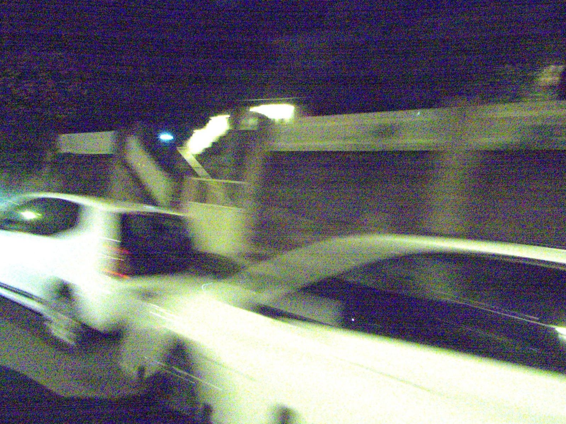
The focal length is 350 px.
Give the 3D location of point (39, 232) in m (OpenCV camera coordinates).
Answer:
(-2.74, 0.22, 4.04)

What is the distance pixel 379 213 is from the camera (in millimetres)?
5584

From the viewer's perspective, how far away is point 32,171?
12.7m

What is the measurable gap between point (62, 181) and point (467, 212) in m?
11.6

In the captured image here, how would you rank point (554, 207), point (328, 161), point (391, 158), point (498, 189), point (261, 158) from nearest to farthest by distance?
point (554, 207), point (498, 189), point (391, 158), point (328, 161), point (261, 158)

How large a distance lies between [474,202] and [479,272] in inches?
147

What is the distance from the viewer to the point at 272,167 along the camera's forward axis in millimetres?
6906

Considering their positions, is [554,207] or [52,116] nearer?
[554,207]

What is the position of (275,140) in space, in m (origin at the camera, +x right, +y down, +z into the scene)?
(-0.14, -1.38, 7.11)

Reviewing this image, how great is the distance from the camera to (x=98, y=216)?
11.7 ft

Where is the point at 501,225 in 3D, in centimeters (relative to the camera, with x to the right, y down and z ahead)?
(298, 18, 463)

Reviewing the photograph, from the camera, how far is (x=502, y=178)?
4.73 m

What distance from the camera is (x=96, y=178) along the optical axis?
10.3m

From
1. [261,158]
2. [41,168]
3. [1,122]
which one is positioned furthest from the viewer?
[1,122]

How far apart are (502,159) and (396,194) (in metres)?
1.52

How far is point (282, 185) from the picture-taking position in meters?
6.72

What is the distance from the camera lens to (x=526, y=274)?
59.0 inches

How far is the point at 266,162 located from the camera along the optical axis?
7.03 meters

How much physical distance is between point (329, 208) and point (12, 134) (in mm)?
12428

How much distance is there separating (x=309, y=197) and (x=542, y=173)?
3.50 metres

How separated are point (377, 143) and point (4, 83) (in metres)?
13.8

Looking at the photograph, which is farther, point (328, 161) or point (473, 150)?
point (328, 161)

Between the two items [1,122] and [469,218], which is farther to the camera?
[1,122]
